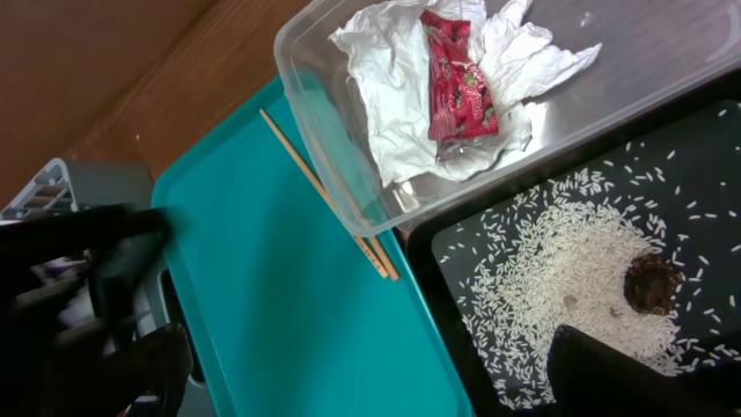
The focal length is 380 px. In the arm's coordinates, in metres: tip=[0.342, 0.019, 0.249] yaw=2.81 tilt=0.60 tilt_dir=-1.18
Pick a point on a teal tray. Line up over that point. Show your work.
Teal tray: pixel (317, 341)
Going straight down, the gripper lands at: (490, 250)
Offset right in the picture ≈ -0.176 m
Offset up in the picture ≈ -0.105 m
Picture right, in the arm's axes = (cos(yaw), sin(yaw)) = (cos(2.81), sin(2.81)) = (-0.946, 0.326)
Picture up, in the arm's axes = (-sin(yaw), cos(yaw)) = (-0.326, -0.946)
Move = offset right * picture right + offset up * picture up = -0.176 * (-0.946, 0.326) + (-0.105) * (-0.326, -0.946) = (0.201, 0.042) m
Goal = tip + move = (0.342, 0.019) + (0.201, 0.042) = (0.543, 0.061) m
Length of the move = sqrt(0.201^2 + 0.042^2) = 0.205 m
Lined up already (within 0.02 m)? 0.205 >= 0.02, so no
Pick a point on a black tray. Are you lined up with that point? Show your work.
Black tray: pixel (701, 100)
Going straight down, the gripper lands at: (490, 250)
Offset right in the picture ≈ 0.143 m
Offset up in the picture ≈ 0.113 m
Picture right, in the arm's axes = (cos(yaw), sin(yaw)) = (cos(2.81), sin(2.81)) = (-0.946, 0.326)
Picture up, in the arm's axes = (-sin(yaw), cos(yaw)) = (-0.326, -0.946)
Move = offset right * picture right + offset up * picture up = 0.143 * (-0.946, 0.326) + 0.113 * (-0.326, -0.946) = (-0.172, -0.060) m
Goal = tip + move = (0.342, 0.019) + (-0.172, -0.060) = (0.170, -0.041) m
Length of the move = sqrt((-0.172)^2 + (-0.060)^2) = 0.182 m
Lined up (within 0.02 m)? 0.182 >= 0.02, so no
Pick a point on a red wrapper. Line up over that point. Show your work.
Red wrapper: pixel (461, 105)
Going straight down, the gripper lands at: (490, 250)
Offset right in the picture ≈ -0.015 m
Offset up in the picture ≈ 0.115 m
Picture right, in the arm's axes = (cos(yaw), sin(yaw)) = (cos(2.81), sin(2.81)) = (-0.946, 0.326)
Picture up, in the arm's axes = (-sin(yaw), cos(yaw)) = (-0.326, -0.946)
Move = offset right * picture right + offset up * picture up = -0.015 * (-0.946, 0.326) + 0.115 * (-0.326, -0.946) = (-0.023, -0.114) m
Goal = tip + move = (0.342, 0.019) + (-0.023, -0.114) = (0.319, -0.095) m
Length of the move = sqrt((-0.023)^2 + (-0.114)^2) = 0.116 m
Lined up already (within 0.02 m)? 0.116 >= 0.02, so no
